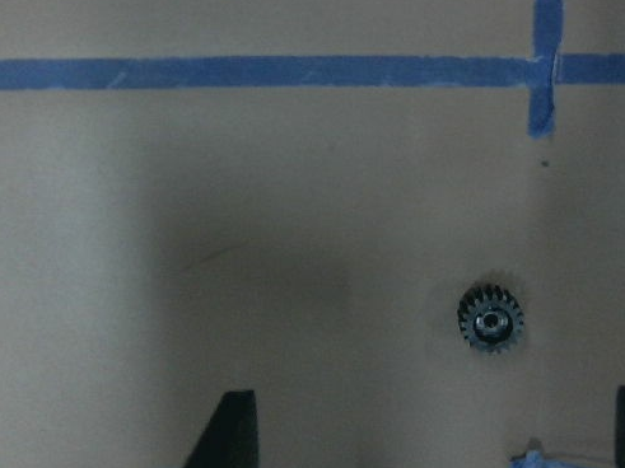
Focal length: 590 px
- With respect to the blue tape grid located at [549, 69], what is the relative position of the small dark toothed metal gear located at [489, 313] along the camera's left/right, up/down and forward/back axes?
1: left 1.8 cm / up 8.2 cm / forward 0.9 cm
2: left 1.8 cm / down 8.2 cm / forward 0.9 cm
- 2
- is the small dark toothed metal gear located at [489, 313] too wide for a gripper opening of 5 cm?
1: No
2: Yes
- 1
